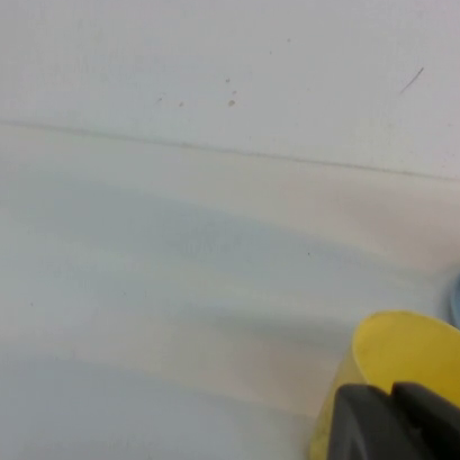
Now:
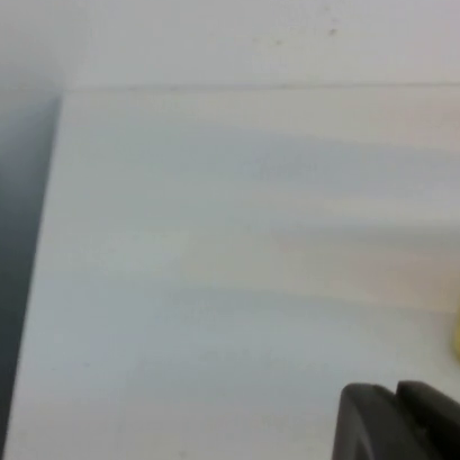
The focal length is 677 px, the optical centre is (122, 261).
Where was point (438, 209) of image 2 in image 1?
[310, 302]
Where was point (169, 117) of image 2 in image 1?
[75, 165]
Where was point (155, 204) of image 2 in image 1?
[52, 267]
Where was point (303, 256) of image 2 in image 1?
[186, 343]
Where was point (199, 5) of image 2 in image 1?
[117, 57]
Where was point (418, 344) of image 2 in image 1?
[278, 449]
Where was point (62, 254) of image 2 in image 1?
out of view
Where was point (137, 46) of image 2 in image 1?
[51, 86]
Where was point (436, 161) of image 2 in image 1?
[316, 248]
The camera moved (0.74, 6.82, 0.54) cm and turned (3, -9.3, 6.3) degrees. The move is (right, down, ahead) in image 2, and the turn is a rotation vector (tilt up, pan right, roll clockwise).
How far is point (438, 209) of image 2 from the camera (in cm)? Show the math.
Same point in image 1: (310, 302)
Lens distortion: small
Without the rotation = (310, 302) rotated by (-3, 9.3, -6.3) degrees = (442, 313)
Disparity in y = 313 - 209 = 104 px
Pixels from centre = 313 - 261 = 52 px
Depth = (focal length * move down - pixels from centre * move ahead) / disparity = (677 * 6.82 - 52 * 0.54) / 104 = (4617.14 - 28.08) / 104 = 4589.06 / 104 = 44.1 cm
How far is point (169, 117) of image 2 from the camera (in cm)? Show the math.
Same point in image 1: (75, 165)
Lens distortion: small
Without the rotation = (75, 165) rotated by (-3, 9.3, -6.3) degrees = (177, 201)
Disparity in y = 201 - 117 = 84 px
Pixels from centre = 201 - 261 = -60 px
Depth = (focal length * move down - pixels from centre * move ahead) / disparity = (677 * 6.82 - (-60) * 0.54) / 84 = (4617.14 - (-32.4)) / 84 = 4649.54 / 84 = 55.4 cm
